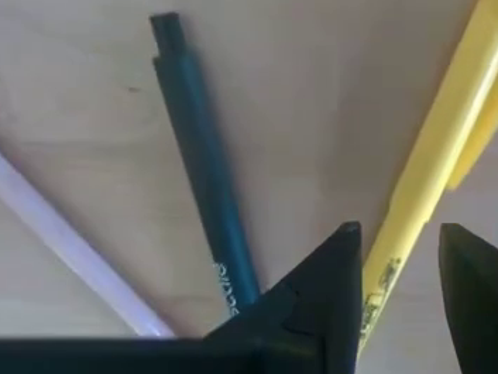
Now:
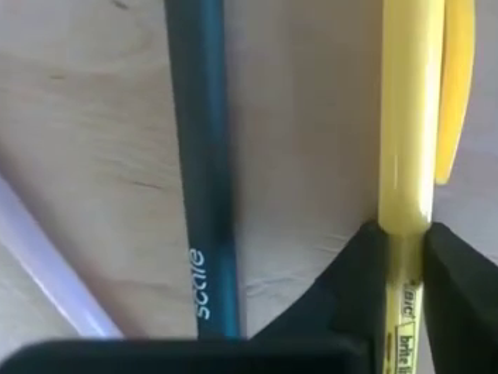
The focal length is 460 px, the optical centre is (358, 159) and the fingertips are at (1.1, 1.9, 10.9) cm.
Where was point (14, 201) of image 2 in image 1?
[67, 228]
